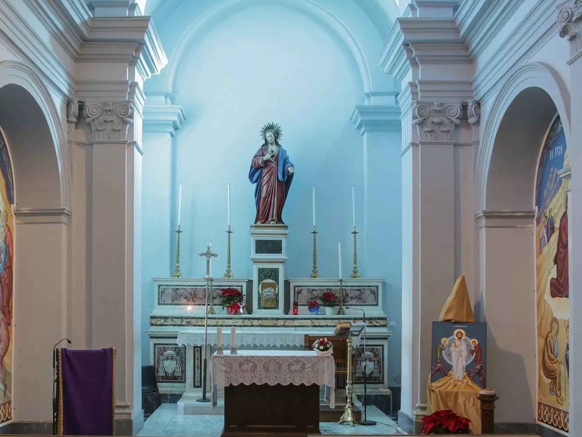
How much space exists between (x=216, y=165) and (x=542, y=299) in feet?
21.5

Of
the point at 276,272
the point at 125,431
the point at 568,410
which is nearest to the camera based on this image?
the point at 568,410

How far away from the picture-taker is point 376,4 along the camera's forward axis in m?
13.1

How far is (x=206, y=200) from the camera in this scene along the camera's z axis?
1340 centimetres

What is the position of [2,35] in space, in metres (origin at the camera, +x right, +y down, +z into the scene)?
(-2.63, -1.67, 7.09)

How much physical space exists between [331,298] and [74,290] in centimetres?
420

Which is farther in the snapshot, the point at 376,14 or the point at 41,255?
the point at 376,14

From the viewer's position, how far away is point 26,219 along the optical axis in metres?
8.90

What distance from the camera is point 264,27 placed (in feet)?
45.4

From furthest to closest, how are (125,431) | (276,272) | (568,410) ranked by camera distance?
1. (276,272)
2. (125,431)
3. (568,410)

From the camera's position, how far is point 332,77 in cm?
1380

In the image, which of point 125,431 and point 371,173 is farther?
point 371,173

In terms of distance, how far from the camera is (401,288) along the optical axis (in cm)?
1285

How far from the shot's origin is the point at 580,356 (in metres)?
6.21

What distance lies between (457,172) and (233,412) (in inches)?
155

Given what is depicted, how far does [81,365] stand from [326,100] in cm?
828

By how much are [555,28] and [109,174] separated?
5.31 metres

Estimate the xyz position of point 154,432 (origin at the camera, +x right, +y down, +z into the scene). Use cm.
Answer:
(-163, 253, 933)

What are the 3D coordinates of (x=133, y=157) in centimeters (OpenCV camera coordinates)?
(-196, -75, 970)

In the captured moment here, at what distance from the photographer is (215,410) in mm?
10427

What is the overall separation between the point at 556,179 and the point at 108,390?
493 cm

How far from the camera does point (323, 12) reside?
13.6m

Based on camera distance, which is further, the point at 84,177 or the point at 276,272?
the point at 276,272
